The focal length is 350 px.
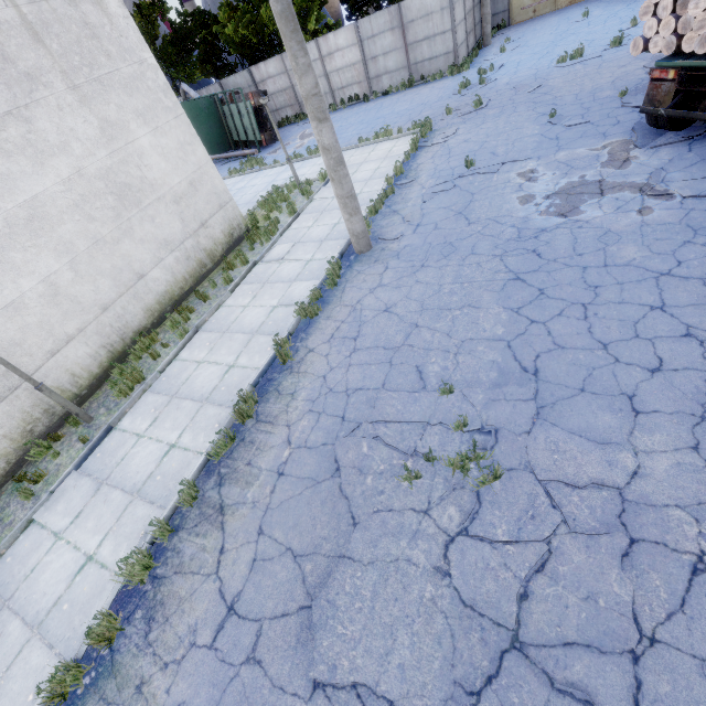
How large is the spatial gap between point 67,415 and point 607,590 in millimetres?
10584

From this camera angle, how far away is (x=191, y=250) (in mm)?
11047

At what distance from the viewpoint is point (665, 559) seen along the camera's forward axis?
11.3 feet

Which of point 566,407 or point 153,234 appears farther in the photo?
point 153,234

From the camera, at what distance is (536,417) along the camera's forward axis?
190 inches

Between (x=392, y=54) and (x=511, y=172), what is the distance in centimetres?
1742

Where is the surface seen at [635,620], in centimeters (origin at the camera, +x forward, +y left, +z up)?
(323, -259, -245)

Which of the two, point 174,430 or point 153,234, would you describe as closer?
point 174,430

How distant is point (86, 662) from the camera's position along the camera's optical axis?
4516 mm

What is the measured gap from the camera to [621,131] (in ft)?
31.1

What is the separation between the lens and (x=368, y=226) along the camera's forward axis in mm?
10234

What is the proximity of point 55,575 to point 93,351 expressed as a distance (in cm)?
515

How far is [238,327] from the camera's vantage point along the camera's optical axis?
8883 mm

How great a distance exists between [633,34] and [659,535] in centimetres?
2065

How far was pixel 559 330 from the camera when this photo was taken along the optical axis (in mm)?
5699

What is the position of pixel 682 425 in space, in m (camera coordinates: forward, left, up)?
(4.20, -3.92, -0.86)

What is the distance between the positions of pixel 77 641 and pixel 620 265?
33.2 feet

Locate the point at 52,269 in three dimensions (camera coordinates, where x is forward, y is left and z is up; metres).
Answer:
(8.00, 6.81, 1.89)

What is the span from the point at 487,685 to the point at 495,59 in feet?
85.3

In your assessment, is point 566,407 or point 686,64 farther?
point 686,64

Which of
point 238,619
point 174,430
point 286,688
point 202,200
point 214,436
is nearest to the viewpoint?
point 286,688

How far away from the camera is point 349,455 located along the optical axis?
5258mm

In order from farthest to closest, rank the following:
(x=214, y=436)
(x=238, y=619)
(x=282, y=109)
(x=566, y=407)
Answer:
(x=282, y=109), (x=214, y=436), (x=566, y=407), (x=238, y=619)
